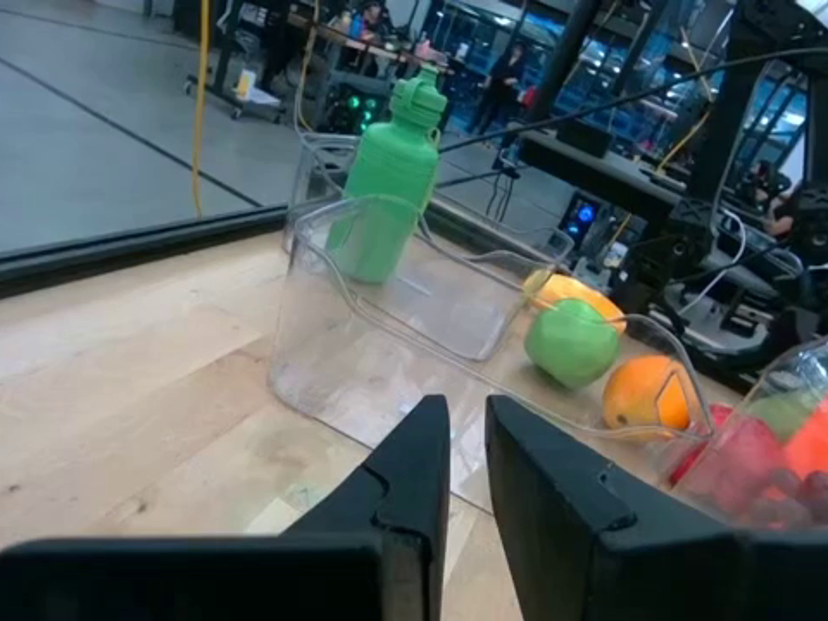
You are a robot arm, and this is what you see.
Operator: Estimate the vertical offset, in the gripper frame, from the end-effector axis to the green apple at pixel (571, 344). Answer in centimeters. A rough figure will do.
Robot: down 13 centimeters
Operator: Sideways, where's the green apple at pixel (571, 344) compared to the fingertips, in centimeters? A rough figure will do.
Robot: right 12 centimeters
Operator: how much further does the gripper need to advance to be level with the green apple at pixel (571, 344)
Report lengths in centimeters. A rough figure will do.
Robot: around 35 centimeters
